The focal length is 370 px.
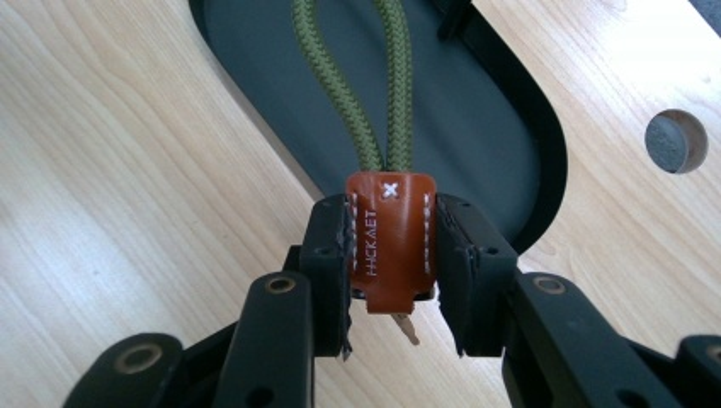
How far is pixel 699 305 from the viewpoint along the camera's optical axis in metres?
0.264

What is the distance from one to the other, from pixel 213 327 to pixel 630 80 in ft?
1.138

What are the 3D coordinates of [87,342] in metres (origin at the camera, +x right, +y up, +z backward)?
(-0.176, -0.090, -0.238)

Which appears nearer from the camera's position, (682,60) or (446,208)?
(446,208)

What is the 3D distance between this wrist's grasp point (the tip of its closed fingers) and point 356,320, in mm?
155

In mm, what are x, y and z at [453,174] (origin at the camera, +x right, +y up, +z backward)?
(65, 21, -260)

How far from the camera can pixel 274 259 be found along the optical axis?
9.80 inches

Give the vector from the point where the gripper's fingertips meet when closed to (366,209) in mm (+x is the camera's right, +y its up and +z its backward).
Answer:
(-7, 5, 17)

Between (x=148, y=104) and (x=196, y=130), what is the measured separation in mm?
37

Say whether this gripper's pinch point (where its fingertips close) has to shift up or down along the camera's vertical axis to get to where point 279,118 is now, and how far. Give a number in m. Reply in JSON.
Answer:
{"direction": "up", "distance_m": 0.066}

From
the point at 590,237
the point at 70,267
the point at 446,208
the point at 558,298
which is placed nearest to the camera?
the point at 558,298

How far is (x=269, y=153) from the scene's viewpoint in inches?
10.02

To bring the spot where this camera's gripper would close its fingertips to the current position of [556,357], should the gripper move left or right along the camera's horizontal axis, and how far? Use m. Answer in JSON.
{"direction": "right", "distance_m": 0.020}

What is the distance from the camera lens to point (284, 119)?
257 mm

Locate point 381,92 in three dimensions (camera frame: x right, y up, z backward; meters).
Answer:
(0.015, 0.079, -0.262)

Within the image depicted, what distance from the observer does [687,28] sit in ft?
0.918

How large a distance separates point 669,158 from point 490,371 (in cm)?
20.5

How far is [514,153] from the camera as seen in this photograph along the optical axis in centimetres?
26.3

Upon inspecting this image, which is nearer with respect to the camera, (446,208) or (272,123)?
(446,208)

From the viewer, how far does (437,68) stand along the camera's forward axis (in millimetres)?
265

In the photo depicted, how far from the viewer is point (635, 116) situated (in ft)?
0.893

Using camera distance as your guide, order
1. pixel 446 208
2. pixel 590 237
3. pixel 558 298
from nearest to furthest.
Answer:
pixel 558 298 < pixel 446 208 < pixel 590 237

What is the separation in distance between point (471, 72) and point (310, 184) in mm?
141

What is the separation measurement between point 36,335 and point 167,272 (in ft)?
0.295

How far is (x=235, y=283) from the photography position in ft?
0.807

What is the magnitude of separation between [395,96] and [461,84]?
0.609 ft

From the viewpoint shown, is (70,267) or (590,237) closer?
(70,267)
